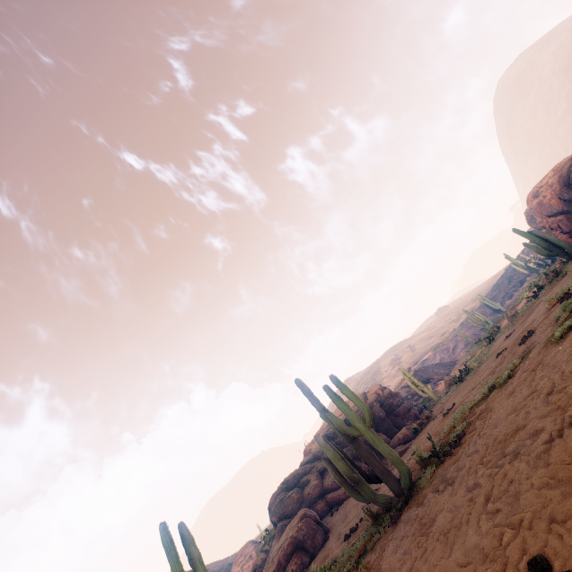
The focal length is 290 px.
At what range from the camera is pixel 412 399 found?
31.5 meters

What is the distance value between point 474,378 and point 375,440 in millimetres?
7598

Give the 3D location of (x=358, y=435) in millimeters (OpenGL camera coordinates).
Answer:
(1886, -3833, -7359)

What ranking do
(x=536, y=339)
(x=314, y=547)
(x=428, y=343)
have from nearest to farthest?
(x=536, y=339) → (x=314, y=547) → (x=428, y=343)

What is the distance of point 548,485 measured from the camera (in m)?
2.48

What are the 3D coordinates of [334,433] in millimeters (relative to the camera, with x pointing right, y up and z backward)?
(3327, -9968, -19376)

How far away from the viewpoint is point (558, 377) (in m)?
4.15

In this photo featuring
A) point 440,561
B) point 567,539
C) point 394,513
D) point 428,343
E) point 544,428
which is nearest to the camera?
point 567,539

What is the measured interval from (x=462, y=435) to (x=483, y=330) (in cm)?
5803

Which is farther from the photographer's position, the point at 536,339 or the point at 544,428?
the point at 536,339

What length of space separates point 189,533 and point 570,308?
11.1 metres

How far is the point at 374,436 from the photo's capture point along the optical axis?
717cm

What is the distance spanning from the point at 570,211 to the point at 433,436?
21383mm

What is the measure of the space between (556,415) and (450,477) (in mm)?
2486

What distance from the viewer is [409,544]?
4.23 meters

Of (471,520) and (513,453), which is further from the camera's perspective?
(513,453)

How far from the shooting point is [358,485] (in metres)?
6.85

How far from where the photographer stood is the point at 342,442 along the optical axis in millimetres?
18265

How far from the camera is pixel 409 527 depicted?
479cm

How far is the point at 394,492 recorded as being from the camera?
6.89m

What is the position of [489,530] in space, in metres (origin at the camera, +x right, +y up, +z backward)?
(1.93, -2.30, -2.69)

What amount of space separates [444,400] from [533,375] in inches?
482

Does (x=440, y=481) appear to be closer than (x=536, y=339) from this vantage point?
Yes
